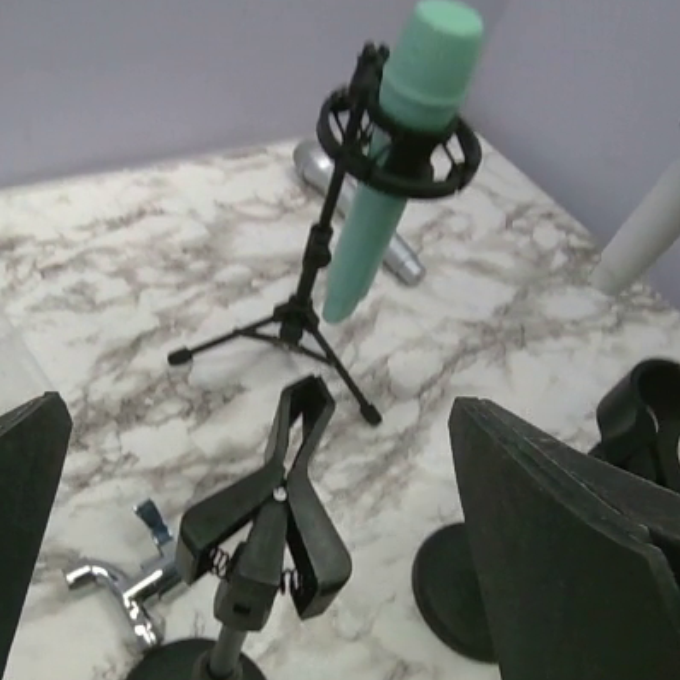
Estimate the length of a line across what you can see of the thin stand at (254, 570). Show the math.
Physical size ≈ 4.7 cm
Endpoints: (180, 543), (332, 599)
Apparent size = √((332 − 180)² + (599 − 543)²) = 162 px
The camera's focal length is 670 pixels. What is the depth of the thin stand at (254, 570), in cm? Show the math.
Distance = focal length × physical size / apparent size = 670 × 4.7 / 162 = 19.4 cm
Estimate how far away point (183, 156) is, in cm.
82.4
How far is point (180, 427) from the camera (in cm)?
57.4
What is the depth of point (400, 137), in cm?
35.4
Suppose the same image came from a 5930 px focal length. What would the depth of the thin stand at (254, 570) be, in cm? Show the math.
Distance = focal length × physical size / apparent size = 5930 × 4.7 / 162 = 172.0 cm
